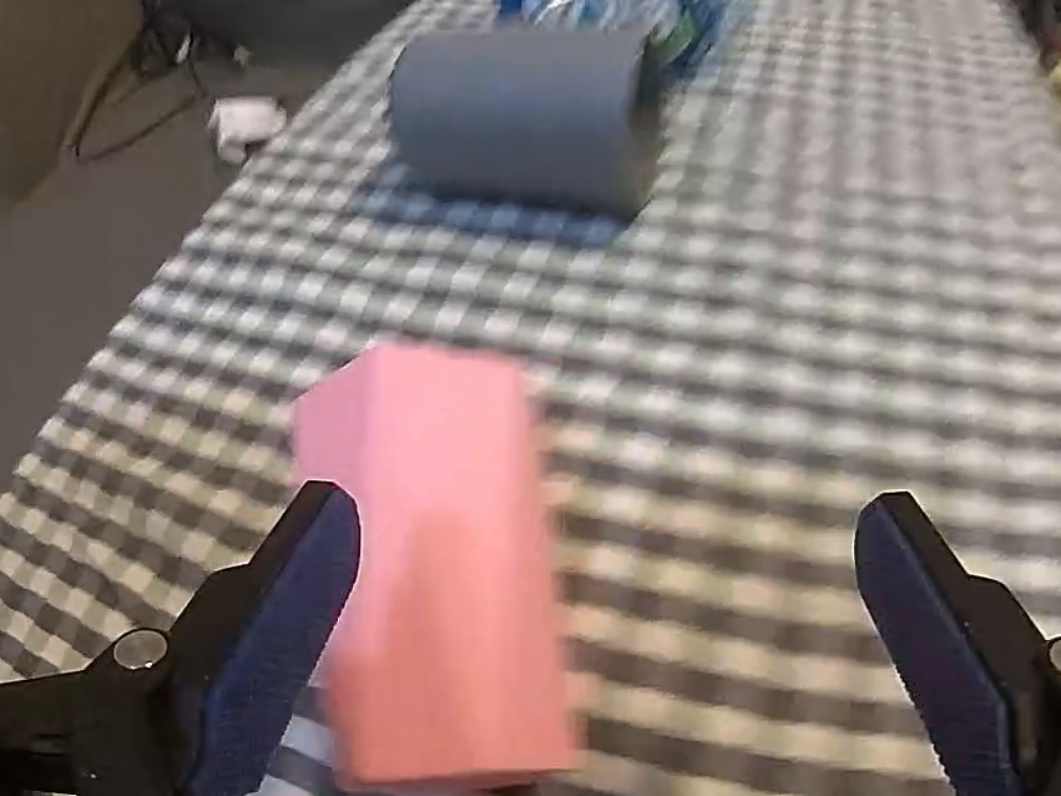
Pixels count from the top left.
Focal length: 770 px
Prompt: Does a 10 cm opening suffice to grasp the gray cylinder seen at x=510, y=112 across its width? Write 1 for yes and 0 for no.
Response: 1

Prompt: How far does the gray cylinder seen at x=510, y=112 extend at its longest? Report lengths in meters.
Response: 0.113 m

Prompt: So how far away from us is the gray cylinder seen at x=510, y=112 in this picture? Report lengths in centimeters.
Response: 27.6 cm

